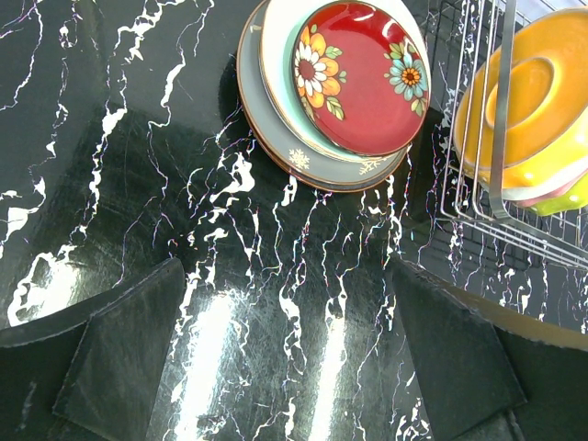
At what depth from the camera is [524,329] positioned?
78mm

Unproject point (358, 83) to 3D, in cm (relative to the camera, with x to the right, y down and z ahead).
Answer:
(6.5, -14.5, 36.7)

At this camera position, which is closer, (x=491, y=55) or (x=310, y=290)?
(x=310, y=290)

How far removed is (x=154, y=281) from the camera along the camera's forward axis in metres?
0.117

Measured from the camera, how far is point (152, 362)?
4.55 inches

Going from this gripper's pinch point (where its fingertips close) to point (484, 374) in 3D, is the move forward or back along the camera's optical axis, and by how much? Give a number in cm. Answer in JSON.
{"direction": "back", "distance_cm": 6.8}

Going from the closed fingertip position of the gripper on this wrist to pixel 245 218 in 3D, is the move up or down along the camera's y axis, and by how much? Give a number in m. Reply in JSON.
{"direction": "up", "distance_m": 0.025}

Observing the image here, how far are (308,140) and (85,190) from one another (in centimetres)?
19.8

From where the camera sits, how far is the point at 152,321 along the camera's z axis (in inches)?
4.49

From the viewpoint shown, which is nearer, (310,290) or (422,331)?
(422,331)

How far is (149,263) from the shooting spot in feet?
1.026

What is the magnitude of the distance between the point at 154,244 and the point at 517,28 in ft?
2.123

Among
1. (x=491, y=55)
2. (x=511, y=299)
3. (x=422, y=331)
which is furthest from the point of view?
(x=511, y=299)

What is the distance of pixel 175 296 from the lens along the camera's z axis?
5.47 inches

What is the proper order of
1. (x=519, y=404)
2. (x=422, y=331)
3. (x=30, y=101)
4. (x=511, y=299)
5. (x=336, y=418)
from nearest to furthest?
(x=519, y=404)
(x=422, y=331)
(x=30, y=101)
(x=336, y=418)
(x=511, y=299)

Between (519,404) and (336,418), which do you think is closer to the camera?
(519,404)

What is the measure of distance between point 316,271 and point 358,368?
4.59 inches

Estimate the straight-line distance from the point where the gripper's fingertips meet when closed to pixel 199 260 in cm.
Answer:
20.2

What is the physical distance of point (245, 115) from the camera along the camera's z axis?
0.335 m

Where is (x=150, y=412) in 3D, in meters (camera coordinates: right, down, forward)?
(-0.047, 0.061, 0.115)

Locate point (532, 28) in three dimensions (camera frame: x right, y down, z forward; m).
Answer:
(0.253, -0.209, 0.378)

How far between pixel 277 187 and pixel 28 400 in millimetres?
319

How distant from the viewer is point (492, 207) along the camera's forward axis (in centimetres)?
35.3

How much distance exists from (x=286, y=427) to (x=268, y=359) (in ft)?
0.226

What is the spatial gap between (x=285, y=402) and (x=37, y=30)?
1.308ft

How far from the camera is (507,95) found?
368 millimetres

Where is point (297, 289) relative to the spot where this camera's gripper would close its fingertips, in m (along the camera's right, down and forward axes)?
(0.004, 0.048, 0.218)
